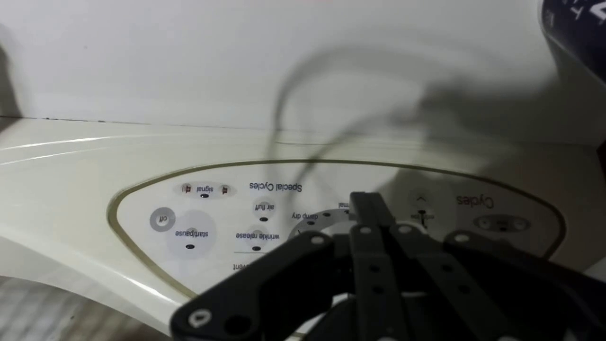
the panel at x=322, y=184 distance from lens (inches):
11.1
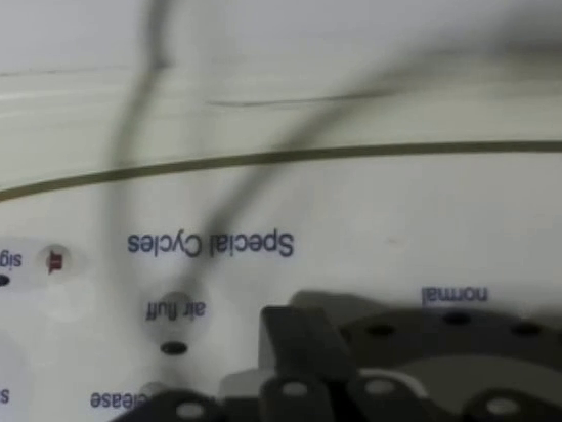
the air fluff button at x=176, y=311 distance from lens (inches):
7.2
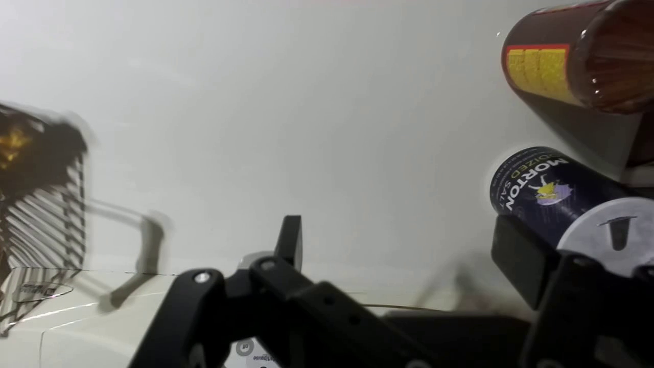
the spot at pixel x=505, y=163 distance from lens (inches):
14.6
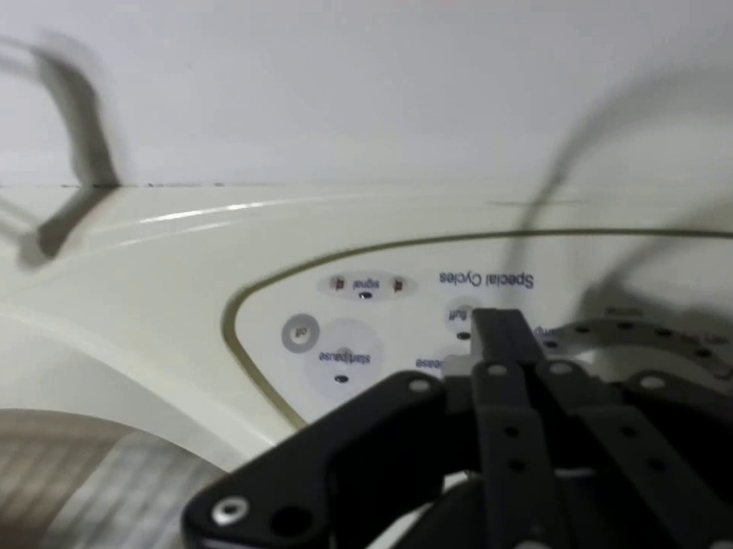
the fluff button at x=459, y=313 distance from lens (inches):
9.7
